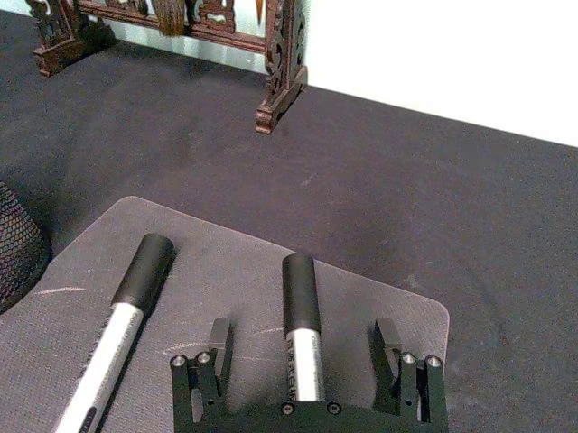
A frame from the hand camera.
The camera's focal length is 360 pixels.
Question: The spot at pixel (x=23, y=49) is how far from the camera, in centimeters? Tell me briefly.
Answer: The spot at pixel (x=23, y=49) sits 41.1cm from the camera.

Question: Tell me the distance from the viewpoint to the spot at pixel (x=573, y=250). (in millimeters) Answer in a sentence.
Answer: From the lens, the spot at pixel (x=573, y=250) is about 237mm away.

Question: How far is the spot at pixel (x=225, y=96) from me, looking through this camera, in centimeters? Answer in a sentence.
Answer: In camera coordinates, the spot at pixel (x=225, y=96) has a depth of 35.7cm.

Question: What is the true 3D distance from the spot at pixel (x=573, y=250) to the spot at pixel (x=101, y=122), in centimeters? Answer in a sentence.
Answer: A straight line from the spot at pixel (x=573, y=250) to the spot at pixel (x=101, y=122) would be 38.6cm long.

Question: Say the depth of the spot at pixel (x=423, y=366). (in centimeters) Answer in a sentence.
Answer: The estimated depth of the spot at pixel (x=423, y=366) from the camera is 13.9cm.

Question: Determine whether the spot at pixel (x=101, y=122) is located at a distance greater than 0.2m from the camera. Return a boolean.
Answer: true

